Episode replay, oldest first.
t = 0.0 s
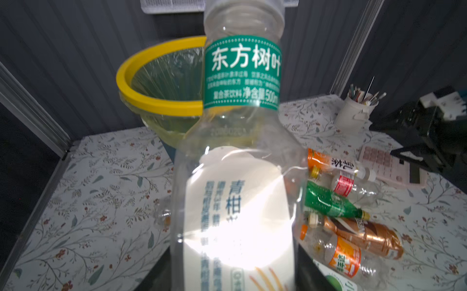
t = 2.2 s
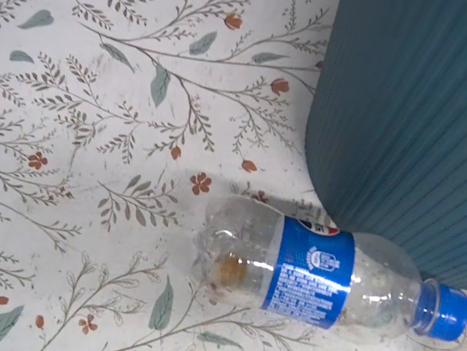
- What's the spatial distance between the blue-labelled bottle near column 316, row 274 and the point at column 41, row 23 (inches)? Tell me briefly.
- 12.3 inches
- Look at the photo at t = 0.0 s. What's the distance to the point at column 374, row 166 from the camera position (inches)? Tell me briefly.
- Looks like 19.3 inches.
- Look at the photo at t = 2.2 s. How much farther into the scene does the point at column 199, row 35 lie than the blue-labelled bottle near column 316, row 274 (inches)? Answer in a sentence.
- It's 5.8 inches deeper.
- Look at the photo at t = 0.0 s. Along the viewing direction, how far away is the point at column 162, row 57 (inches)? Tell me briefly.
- Close to 14.3 inches.
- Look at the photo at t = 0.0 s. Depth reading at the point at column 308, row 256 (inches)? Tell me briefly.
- About 2.9 inches.
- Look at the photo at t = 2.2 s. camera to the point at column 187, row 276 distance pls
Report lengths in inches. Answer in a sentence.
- The camera is 11.2 inches from the point at column 187, row 276.
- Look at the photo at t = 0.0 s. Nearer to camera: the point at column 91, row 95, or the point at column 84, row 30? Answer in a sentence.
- The point at column 84, row 30 is nearer the lens.
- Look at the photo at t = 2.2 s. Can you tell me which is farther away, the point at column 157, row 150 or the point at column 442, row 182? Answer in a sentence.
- The point at column 157, row 150 lies farther out.
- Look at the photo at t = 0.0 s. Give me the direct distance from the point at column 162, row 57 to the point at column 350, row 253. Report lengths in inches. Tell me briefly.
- Best guess: 21.0 inches.
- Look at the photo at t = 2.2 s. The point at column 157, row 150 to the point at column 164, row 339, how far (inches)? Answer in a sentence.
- I'd say 5.3 inches.
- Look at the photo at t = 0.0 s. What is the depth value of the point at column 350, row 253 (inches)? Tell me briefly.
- About 12.0 inches from the camera.
